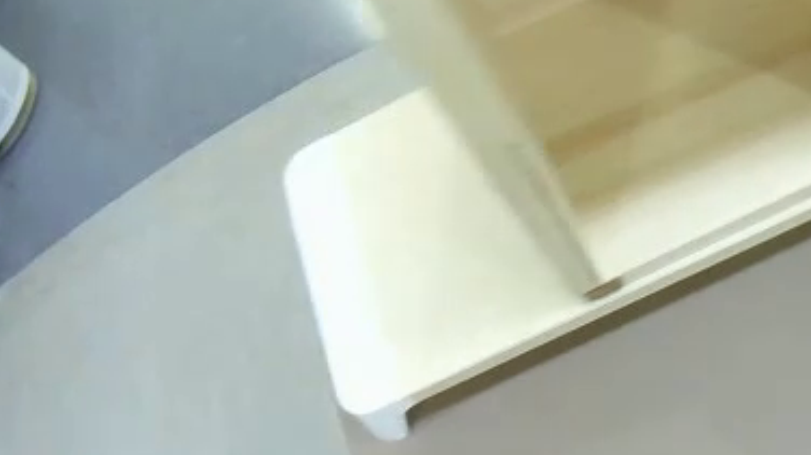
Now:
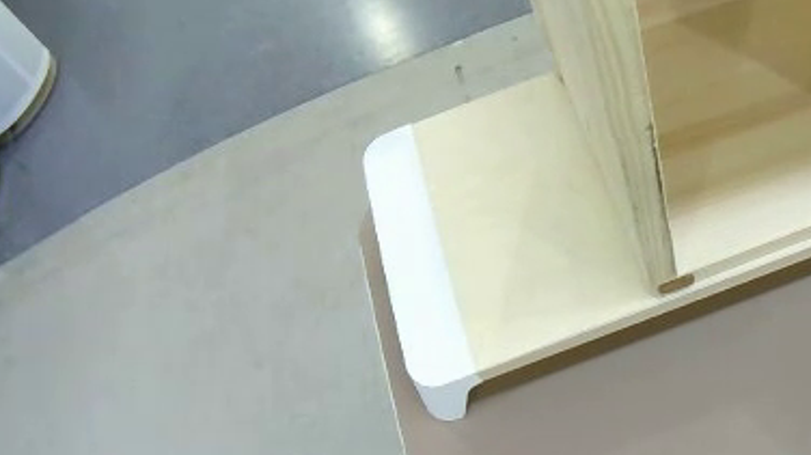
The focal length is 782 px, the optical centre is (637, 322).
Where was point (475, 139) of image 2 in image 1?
[394, 145]
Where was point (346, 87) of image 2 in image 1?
[321, 74]
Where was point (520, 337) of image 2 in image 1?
[446, 356]
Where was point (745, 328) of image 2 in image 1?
[689, 325]
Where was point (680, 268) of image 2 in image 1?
[603, 273]
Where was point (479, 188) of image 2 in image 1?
[400, 198]
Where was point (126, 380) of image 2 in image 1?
[129, 389]
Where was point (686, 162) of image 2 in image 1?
[608, 154]
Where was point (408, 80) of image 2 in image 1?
[378, 63]
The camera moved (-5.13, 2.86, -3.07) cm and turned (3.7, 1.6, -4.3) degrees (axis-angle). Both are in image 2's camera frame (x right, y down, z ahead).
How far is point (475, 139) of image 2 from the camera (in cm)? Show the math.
Match in image 1: (394, 145)
Lens distortion: too large to triangulate
Depth ≈ 50.3 cm
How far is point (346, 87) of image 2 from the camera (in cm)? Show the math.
Match in image 1: (321, 74)
Lens distortion: too large to triangulate
Depth ≈ 168.7 cm
